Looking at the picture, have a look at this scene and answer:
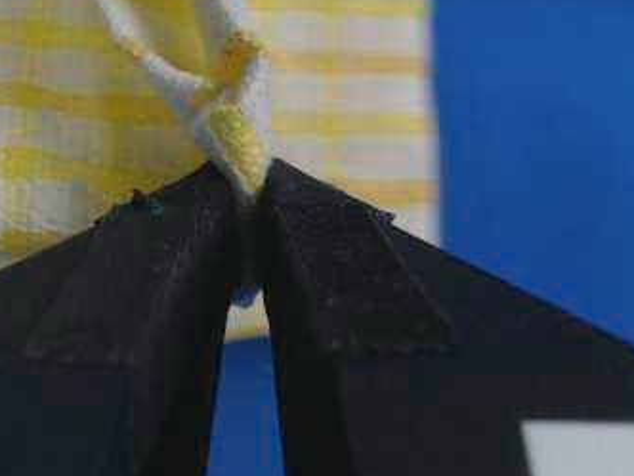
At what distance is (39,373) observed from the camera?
0.092 m

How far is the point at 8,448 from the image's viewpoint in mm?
84

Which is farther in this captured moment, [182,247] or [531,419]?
[182,247]

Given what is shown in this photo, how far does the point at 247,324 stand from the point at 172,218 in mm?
86

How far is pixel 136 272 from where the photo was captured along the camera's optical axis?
0.373 ft

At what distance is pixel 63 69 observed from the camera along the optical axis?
0.614 ft

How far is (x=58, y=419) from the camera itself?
0.291 feet

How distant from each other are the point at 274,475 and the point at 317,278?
0.110m

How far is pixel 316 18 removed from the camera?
0.770ft

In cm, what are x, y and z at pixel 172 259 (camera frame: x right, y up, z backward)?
(-1.4, -0.2, -11.8)

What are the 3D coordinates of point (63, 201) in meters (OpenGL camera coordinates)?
(-0.038, 0.005, -0.181)

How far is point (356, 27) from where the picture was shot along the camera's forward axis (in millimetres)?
236

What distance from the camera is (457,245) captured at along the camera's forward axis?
23.6 centimetres

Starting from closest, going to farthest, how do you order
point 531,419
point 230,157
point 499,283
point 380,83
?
point 531,419, point 499,283, point 230,157, point 380,83

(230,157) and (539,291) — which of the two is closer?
(230,157)

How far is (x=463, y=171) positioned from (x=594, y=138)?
0.098 feet

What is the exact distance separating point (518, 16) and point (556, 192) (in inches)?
1.50

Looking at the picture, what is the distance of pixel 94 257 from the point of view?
0.117 metres

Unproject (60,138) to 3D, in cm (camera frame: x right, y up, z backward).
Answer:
(-3.9, 1.5, -18.4)

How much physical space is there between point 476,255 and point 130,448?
0.498 ft

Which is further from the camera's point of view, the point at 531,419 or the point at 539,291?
the point at 539,291

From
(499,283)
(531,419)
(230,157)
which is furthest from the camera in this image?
(230,157)
